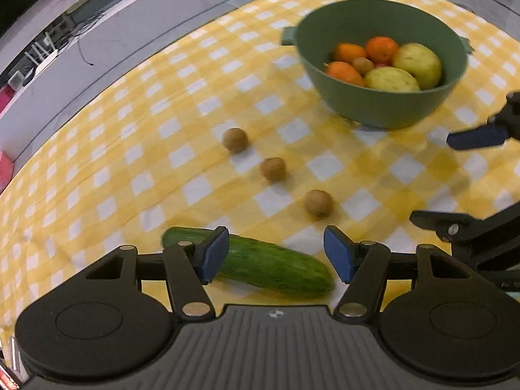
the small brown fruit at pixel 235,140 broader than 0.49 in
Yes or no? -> Yes.
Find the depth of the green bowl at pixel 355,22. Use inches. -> It's 12.4 in away.
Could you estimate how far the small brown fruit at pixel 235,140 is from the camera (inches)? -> The depth is 11.2 in.
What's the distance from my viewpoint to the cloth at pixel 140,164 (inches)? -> 12.5 in.
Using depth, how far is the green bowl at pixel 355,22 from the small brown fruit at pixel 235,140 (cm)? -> Roughly 22.9 cm.
